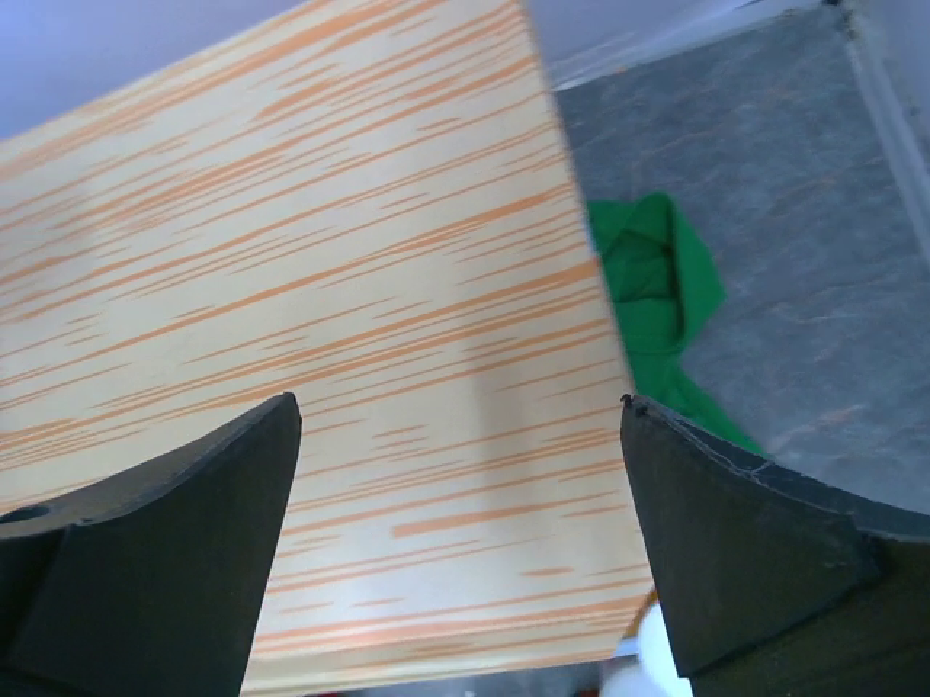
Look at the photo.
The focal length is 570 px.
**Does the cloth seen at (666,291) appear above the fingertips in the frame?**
Yes.

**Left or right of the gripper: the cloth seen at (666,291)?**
Looks like right.

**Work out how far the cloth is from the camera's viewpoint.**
I'd say 51.6 cm.

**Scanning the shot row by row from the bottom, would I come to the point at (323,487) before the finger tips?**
Yes.

